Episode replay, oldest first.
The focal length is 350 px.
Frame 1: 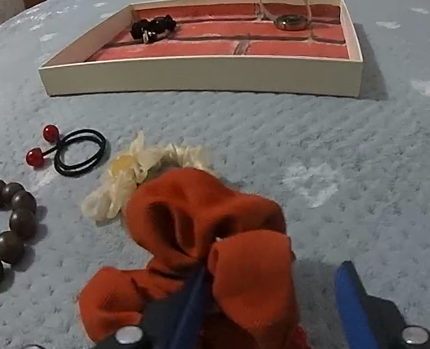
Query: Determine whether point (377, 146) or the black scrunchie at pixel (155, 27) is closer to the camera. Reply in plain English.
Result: The closer one is point (377, 146).
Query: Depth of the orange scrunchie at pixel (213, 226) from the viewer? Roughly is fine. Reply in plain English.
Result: It's 11 cm away.
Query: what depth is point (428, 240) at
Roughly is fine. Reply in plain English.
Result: Maybe 16 cm.
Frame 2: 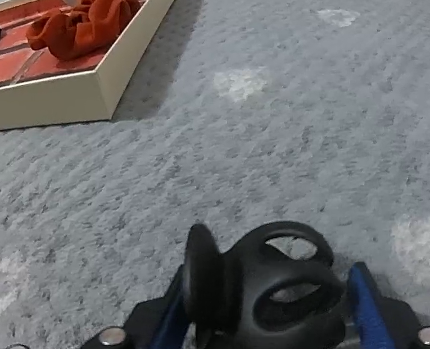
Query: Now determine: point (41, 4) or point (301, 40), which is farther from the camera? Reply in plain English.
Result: Point (41, 4) is further away.
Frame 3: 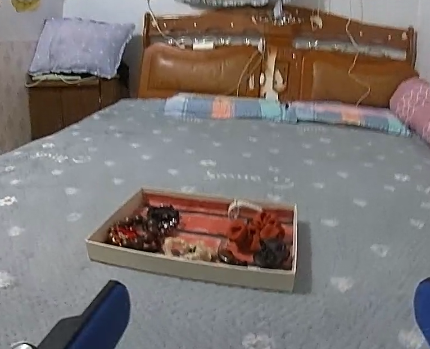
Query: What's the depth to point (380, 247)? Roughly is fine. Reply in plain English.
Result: The depth is 56 cm.
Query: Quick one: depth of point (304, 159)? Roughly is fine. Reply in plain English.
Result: Roughly 109 cm from the viewpoint.
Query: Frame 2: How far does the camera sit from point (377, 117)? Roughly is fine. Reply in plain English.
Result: About 18 cm from the camera.
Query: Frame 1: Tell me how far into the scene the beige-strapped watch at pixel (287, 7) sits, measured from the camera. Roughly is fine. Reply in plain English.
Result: That's 45 cm.
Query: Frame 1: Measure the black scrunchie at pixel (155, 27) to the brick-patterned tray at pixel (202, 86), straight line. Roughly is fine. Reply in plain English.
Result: It's about 18 cm.
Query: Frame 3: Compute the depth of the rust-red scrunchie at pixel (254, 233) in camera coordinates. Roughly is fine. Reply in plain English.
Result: I'd say 58 cm.
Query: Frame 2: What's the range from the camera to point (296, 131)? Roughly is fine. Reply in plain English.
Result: It's roughly 18 cm from the lens.
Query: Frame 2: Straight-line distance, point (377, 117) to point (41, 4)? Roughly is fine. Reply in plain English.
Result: approx 41 cm
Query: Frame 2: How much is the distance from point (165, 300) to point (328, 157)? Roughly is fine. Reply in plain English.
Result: My estimate is 11 cm.
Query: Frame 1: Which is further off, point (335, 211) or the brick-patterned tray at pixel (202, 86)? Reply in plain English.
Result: The brick-patterned tray at pixel (202, 86).
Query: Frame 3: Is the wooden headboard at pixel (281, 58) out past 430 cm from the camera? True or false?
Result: false
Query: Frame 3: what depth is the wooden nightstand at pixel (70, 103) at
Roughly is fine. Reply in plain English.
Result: It's about 200 cm away.
